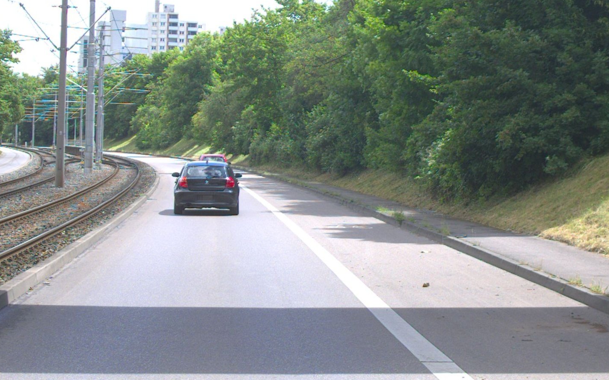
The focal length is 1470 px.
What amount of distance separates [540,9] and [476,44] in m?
1.62

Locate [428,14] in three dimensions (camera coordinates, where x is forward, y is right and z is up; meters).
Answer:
(42.98, 3.62, 5.11)

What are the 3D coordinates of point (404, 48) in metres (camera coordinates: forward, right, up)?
(44.02, 3.00, 4.21)

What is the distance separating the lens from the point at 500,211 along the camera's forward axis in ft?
110

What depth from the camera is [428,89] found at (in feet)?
144

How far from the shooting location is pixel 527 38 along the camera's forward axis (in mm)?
31185

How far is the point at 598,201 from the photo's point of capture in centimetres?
2777

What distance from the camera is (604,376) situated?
11012 millimetres

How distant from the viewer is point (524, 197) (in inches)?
1314

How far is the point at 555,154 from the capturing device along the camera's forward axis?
32.8 meters

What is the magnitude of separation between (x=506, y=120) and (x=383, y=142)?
2618 centimetres

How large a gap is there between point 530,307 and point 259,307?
2964 mm

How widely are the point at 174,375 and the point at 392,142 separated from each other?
46409 millimetres

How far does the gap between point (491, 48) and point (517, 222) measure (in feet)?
13.1

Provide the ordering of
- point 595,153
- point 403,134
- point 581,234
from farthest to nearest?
1. point 403,134
2. point 595,153
3. point 581,234

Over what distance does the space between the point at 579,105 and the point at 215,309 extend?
17041 millimetres

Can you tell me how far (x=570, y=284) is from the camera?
59.2 feet

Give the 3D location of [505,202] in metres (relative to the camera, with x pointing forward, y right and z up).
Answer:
(34.23, 4.66, -0.28)

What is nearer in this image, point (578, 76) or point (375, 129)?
point (578, 76)

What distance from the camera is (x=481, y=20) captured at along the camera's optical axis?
33.8 metres

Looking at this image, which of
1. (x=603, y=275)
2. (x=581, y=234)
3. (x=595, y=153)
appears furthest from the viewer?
(x=595, y=153)

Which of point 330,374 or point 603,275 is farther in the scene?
point 603,275

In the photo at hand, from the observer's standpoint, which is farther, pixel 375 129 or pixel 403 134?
pixel 375 129
